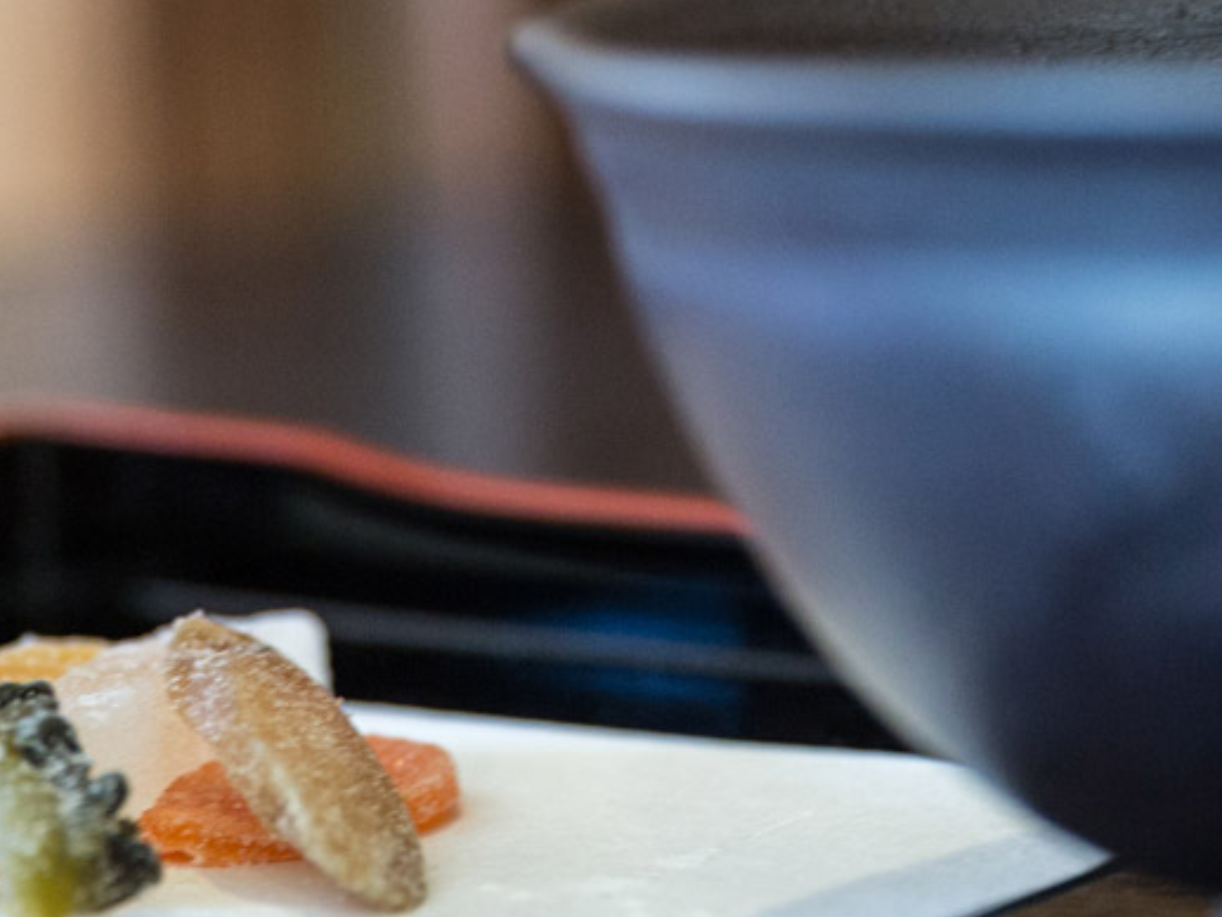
From the camera, how far is the folded paper sheet, in cm?
Answer: It's roughly 39 cm from the lens.
